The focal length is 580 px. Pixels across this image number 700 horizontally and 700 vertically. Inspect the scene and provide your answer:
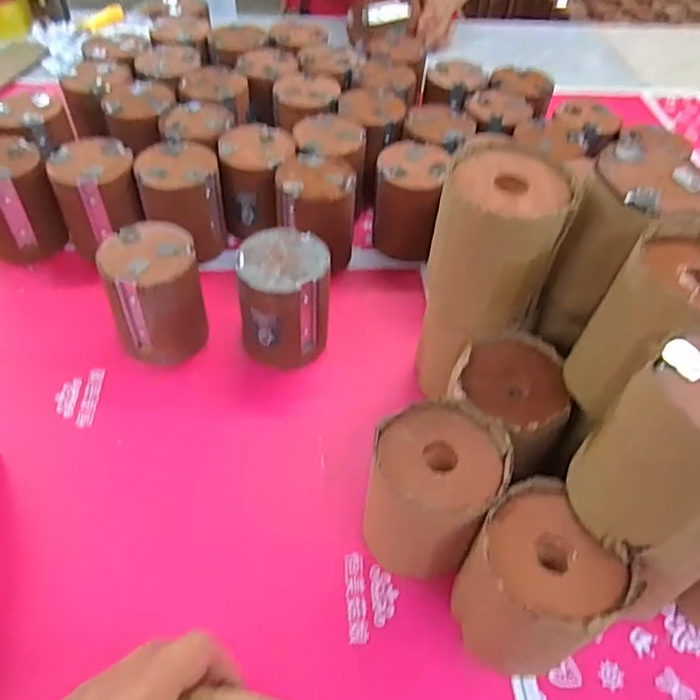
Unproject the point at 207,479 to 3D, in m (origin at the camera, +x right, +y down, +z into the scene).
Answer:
(-0.117, 0.107, 0.481)

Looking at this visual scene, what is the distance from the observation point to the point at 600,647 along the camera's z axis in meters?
0.395

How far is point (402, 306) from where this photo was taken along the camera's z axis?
58.0cm

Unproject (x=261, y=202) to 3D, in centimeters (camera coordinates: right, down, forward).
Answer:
(-9.0, -15.0, 59.4)

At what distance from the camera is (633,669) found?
0.387 m

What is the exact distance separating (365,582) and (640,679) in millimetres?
190

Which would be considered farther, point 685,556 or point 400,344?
point 400,344

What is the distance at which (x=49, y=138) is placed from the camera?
61.3 cm

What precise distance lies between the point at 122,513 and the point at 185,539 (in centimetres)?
5.5

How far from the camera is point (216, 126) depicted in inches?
24.23

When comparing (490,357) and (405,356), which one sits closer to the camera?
(490,357)

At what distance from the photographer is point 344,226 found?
22.77 inches

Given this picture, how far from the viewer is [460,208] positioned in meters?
0.367

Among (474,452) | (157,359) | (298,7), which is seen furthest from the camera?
(298,7)

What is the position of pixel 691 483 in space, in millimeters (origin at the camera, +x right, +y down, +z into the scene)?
(156, 61, 267)

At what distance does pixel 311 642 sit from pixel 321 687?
0.095 ft

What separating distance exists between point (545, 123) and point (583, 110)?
0.070m

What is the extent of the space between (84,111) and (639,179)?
591 millimetres

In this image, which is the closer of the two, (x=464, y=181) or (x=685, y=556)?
(x=685, y=556)

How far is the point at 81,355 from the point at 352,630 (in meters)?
0.336

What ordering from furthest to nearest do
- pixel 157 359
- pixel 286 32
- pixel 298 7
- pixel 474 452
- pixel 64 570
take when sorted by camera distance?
pixel 298 7
pixel 286 32
pixel 157 359
pixel 64 570
pixel 474 452

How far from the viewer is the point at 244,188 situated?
598 millimetres

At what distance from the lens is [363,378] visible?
53.3 centimetres
